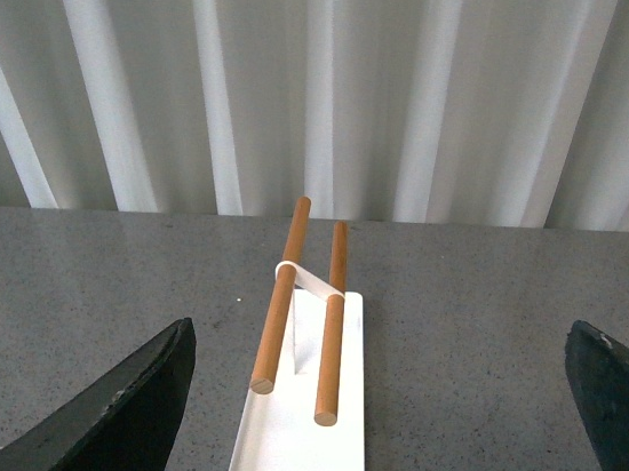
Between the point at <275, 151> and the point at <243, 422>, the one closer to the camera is the point at <243, 422>.
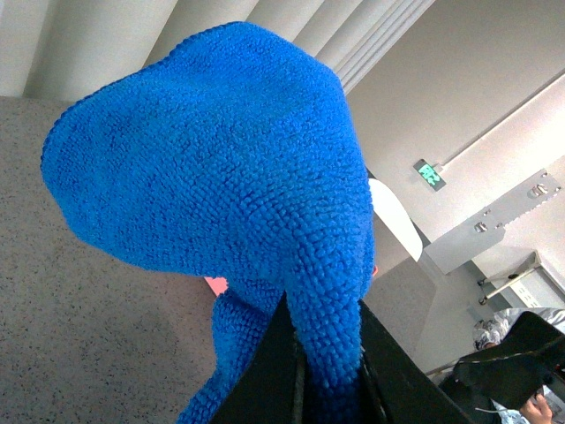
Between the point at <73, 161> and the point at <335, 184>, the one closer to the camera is the point at <335, 184>.
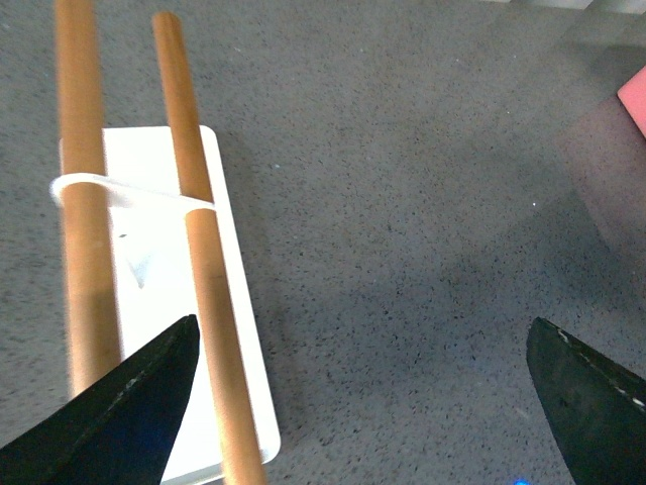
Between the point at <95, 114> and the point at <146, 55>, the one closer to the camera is the point at <95, 114>.
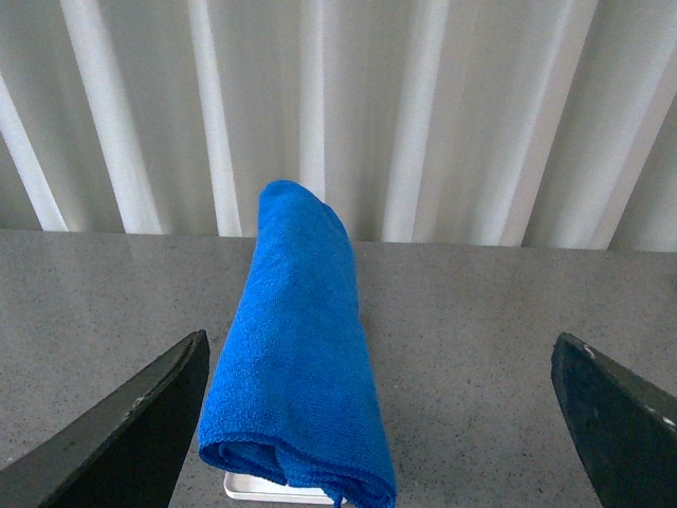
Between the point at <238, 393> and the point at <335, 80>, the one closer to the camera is the point at <238, 393>.
